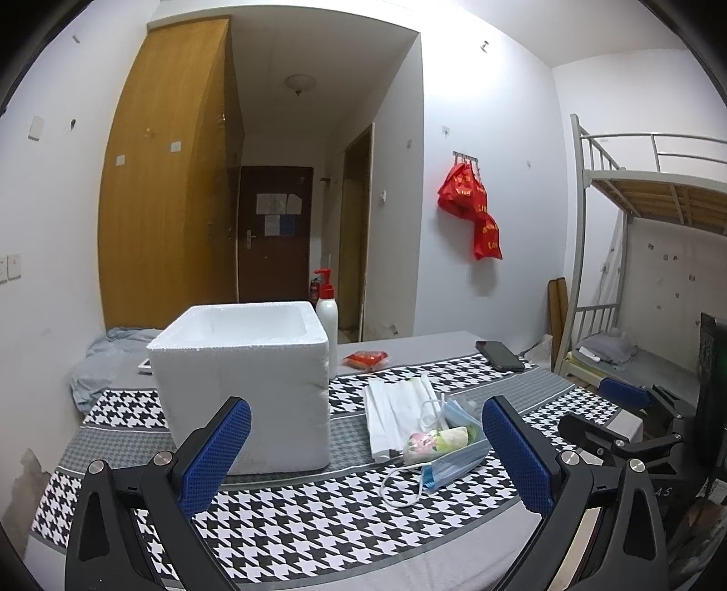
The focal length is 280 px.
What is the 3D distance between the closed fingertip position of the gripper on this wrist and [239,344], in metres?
0.149

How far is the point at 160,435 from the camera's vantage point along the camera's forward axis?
0.287 meters

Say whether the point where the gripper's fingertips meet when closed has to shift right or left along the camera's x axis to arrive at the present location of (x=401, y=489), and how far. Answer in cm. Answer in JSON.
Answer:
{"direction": "right", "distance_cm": 3.9}

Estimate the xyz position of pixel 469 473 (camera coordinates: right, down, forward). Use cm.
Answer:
(12.3, 18.6, 27.8)

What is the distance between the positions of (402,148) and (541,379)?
1.622m

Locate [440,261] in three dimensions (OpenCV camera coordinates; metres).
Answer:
(0.435, -0.317, 1.562)

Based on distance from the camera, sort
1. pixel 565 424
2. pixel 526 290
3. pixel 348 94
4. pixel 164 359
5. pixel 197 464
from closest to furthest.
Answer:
pixel 197 464 → pixel 565 424 → pixel 164 359 → pixel 526 290 → pixel 348 94

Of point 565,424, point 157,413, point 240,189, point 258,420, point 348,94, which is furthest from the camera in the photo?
point 240,189

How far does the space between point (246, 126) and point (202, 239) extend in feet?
7.980

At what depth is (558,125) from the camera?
1.639 meters

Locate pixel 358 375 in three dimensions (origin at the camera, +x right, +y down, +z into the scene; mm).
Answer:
(-14, 112, 522)

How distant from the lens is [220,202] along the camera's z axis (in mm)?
2060

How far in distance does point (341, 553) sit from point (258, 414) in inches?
6.17

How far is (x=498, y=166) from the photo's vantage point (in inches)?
60.43

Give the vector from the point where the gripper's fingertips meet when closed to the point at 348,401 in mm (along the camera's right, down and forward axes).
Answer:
(-27, 101, 304)

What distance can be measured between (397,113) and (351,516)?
2.108 m

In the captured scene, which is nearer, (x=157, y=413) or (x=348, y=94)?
(x=157, y=413)

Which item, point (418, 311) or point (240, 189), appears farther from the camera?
point (240, 189)

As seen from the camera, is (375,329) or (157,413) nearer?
(157,413)

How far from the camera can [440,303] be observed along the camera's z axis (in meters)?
1.634

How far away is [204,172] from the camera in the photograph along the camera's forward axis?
1384mm

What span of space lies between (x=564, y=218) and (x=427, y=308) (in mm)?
1640

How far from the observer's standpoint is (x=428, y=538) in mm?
195

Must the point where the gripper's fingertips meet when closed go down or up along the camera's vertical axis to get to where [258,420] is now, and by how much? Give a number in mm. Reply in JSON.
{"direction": "down", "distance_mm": 69}

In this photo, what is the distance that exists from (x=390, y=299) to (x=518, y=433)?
1.818 metres

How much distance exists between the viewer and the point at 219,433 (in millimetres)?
80

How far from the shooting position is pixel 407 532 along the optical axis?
0.669 feet
